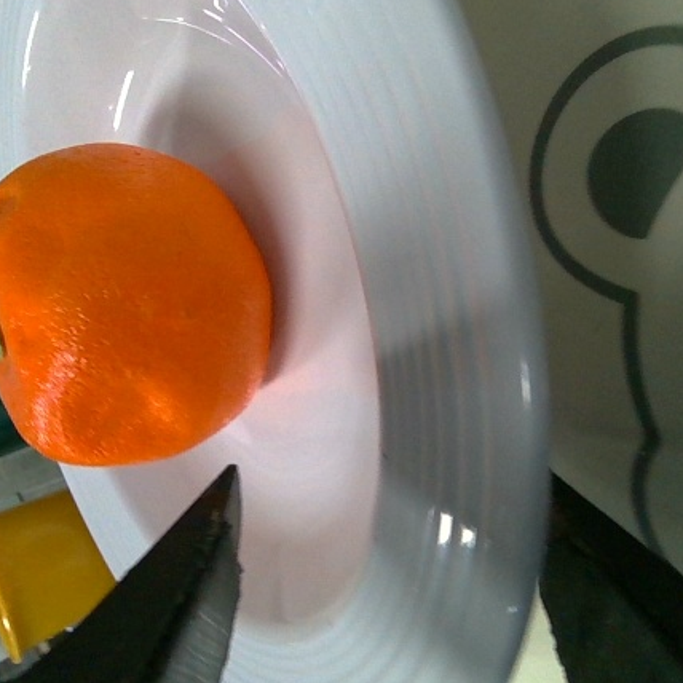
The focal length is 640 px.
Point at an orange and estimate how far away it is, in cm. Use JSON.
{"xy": [122, 299], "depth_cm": 12.1}
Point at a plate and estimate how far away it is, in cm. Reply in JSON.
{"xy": [313, 77], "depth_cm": 8.6}
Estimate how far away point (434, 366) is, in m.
0.083
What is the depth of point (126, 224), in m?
0.124
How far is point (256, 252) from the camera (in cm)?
14.6
